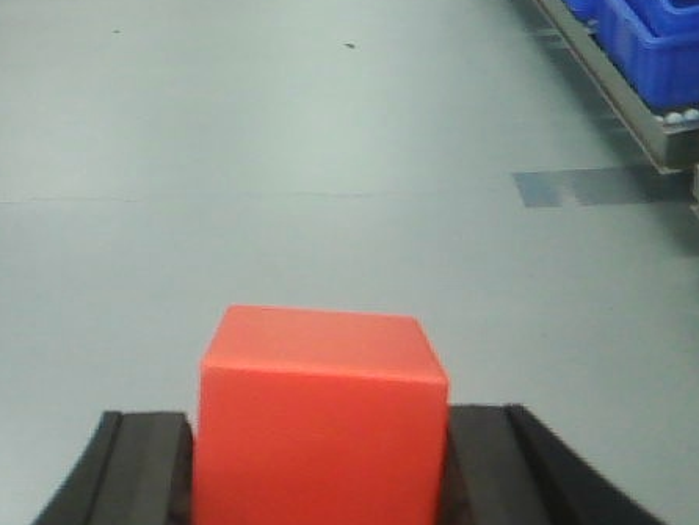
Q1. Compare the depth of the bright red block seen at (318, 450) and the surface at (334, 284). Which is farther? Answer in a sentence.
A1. The surface at (334, 284) is more distant.

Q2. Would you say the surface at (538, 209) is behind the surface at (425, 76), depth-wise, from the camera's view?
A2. nope

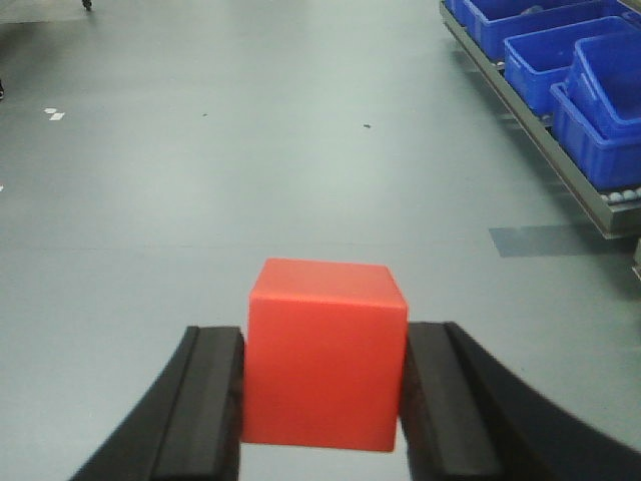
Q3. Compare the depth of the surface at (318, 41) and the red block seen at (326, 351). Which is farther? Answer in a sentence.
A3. The surface at (318, 41) is more distant.

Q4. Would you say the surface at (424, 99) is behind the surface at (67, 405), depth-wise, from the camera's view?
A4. yep

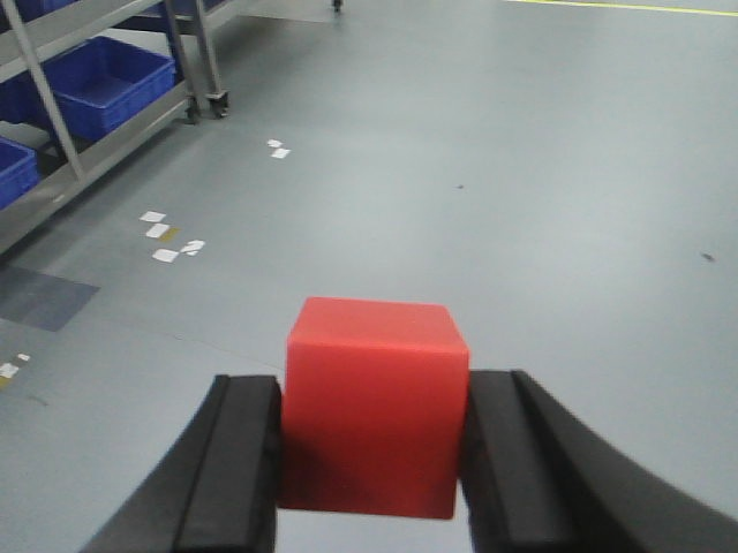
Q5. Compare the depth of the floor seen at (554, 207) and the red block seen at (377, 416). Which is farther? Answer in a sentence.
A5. The floor is more distant.

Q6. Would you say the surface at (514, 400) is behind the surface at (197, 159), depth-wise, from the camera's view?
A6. nope

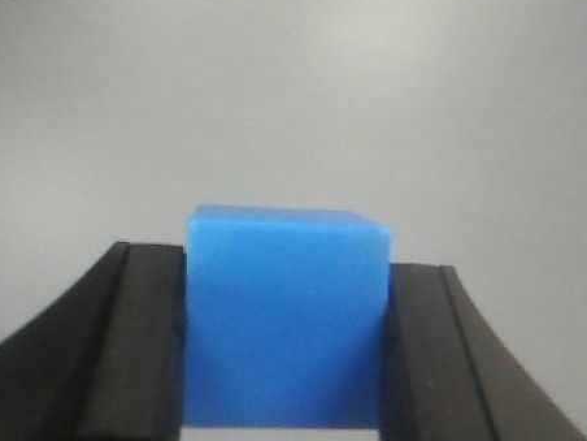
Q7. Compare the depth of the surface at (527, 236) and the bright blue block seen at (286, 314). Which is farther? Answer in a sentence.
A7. The surface at (527, 236) is more distant.

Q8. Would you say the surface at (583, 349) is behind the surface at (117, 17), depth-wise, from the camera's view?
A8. nope

